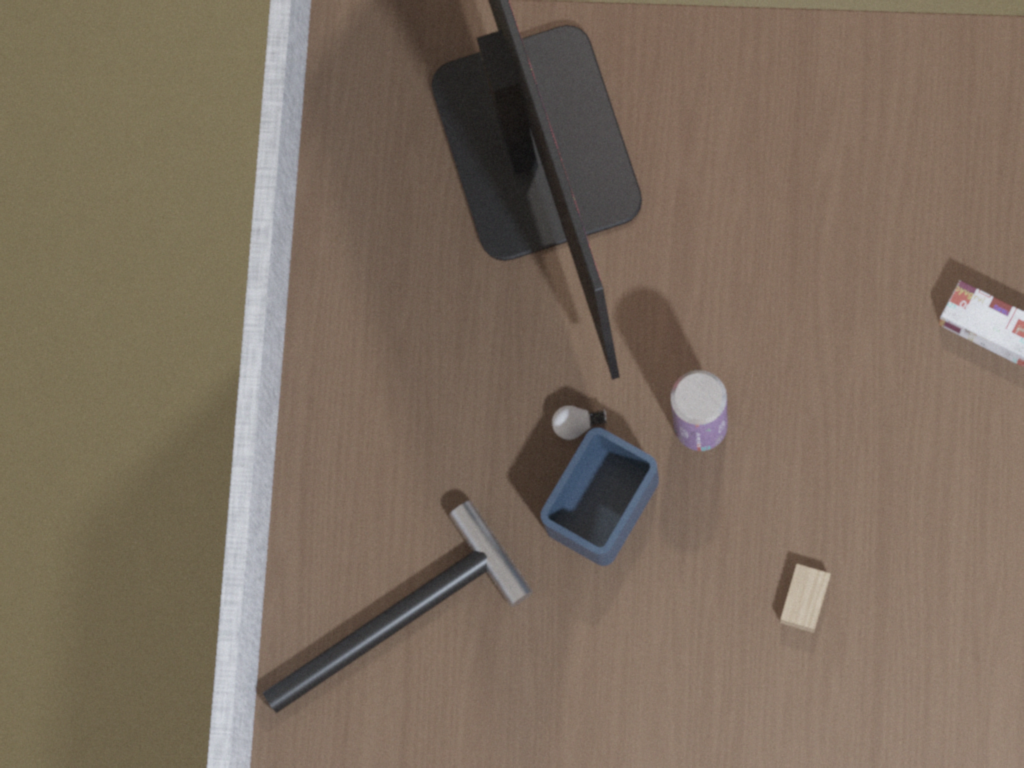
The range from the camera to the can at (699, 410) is 2.87 meters.
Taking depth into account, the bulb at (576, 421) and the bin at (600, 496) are 0.08 meters apart.
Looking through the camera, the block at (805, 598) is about 2.93 meters away.
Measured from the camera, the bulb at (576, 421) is 2.98 meters away.
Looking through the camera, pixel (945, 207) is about 3.03 meters away.
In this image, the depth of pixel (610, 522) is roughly 2.99 meters.
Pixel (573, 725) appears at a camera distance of 2.95 meters.
